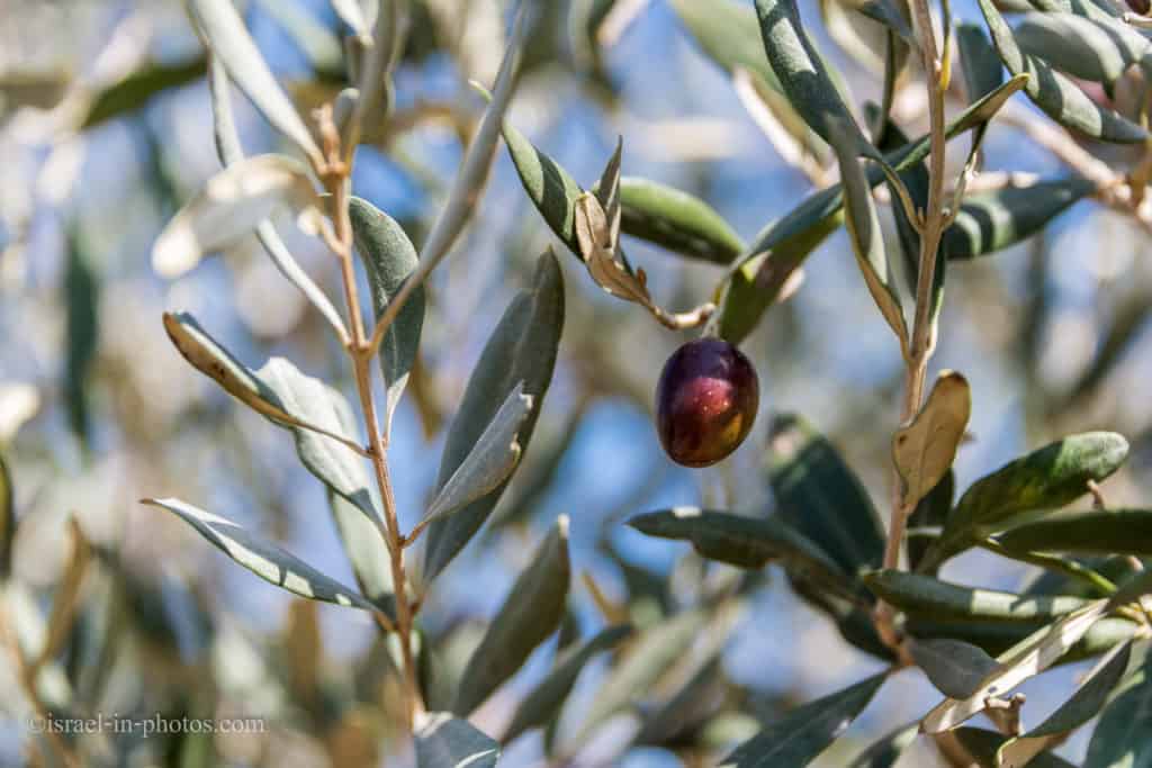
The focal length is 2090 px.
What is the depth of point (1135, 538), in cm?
29.4
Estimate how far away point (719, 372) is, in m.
0.308
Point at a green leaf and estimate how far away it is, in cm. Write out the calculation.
Position in the image: (489, 392)
Endpoints: (425, 581), (555, 256)
Size in pixels = sqrt((555 - 425)**2 + (581 - 256)**2) = 350 px
Physical size ~ 5.5 cm
Depth = focal length * physical size / size in pixels = 2090 * 5.5 / 350 = 32.8 cm
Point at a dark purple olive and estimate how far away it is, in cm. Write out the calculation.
Position in the image: (705, 401)
Endpoints: (690, 466), (721, 340)
Size in pixels = sqrt((721 - 690)**2 + (466 - 340)**2) = 130 px
Physical size ~ 1.9 cm
Depth = focal length * physical size / size in pixels = 2090 * 1.9 / 130 = 30.5 cm
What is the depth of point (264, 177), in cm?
27.7
